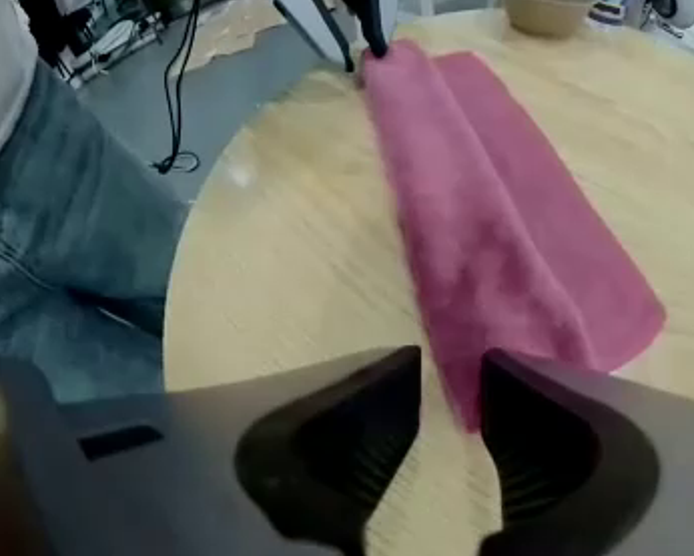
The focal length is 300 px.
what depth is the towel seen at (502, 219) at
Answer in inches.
5.5 inches.
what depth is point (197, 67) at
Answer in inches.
74.2 inches.
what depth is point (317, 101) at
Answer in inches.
9.0 inches.
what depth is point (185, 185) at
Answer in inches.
54.0 inches.
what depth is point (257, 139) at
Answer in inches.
9.0 inches.
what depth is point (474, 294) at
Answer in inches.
5.1 inches.
